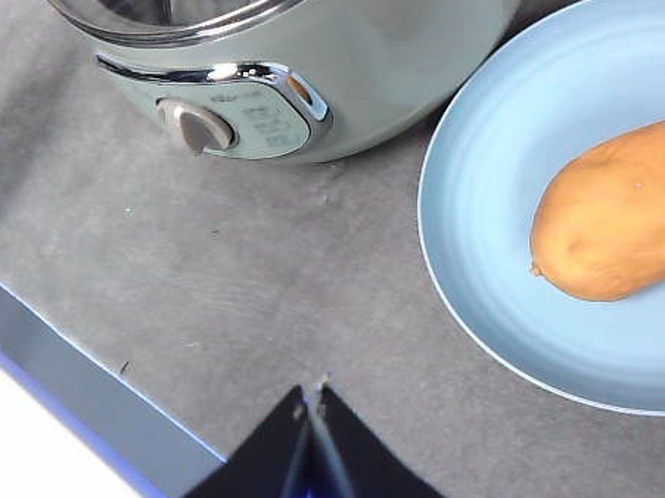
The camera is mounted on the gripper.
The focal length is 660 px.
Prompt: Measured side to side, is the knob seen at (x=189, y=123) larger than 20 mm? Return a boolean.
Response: true

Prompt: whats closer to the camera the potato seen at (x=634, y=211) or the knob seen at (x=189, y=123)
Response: the potato

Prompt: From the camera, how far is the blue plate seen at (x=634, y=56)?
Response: 327 mm

